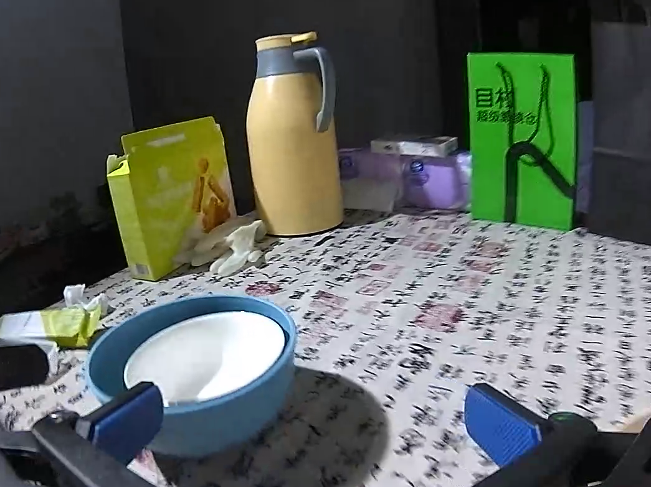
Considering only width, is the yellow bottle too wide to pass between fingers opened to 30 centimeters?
no
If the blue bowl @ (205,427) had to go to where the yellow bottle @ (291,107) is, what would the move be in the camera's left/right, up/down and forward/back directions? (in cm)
right: 2.9 centimeters, up: 34.1 centimeters and forward: 40.0 centimeters
